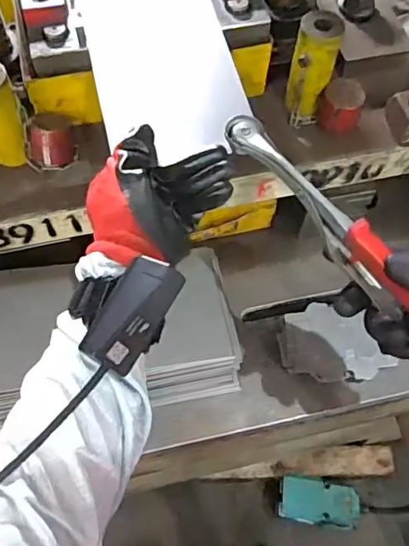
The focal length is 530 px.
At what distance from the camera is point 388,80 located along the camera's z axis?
0.58m

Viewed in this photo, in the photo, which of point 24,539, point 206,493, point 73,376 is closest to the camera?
point 24,539

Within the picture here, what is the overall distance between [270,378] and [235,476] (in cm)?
85.3

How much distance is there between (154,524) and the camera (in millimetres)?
1249

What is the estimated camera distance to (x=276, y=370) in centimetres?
56.5

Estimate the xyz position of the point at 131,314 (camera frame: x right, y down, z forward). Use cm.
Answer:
(-4.2, 2.5, 31.0)

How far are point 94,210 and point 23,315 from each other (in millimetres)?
232

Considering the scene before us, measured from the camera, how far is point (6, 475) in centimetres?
30.0

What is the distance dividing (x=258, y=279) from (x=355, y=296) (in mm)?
251

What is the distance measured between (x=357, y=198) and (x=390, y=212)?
0.502 ft

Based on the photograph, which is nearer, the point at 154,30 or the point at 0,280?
the point at 154,30

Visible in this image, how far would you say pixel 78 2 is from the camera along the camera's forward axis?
0.51 m

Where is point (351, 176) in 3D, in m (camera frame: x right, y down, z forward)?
(0.157, -0.101, 0.574)

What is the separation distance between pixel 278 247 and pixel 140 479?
2.756 ft

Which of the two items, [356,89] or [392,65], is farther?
[392,65]

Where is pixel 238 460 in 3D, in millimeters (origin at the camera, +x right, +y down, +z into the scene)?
(85, 470, 1324)

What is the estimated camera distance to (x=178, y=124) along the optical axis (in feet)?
1.47

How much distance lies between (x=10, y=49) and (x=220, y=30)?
21.7 centimetres

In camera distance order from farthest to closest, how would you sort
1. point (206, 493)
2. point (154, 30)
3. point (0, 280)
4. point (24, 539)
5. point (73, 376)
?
point (206, 493) → point (0, 280) → point (154, 30) → point (73, 376) → point (24, 539)

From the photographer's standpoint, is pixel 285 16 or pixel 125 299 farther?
pixel 285 16

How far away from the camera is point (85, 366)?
1.074ft

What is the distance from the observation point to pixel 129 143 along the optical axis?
401mm

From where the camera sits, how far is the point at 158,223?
1.252 feet
